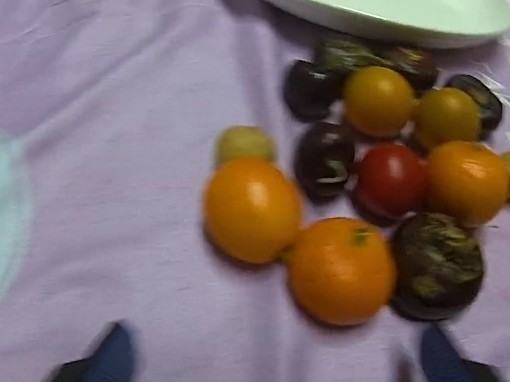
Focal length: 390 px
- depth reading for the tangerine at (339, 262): 123 mm
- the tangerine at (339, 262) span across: 37 mm
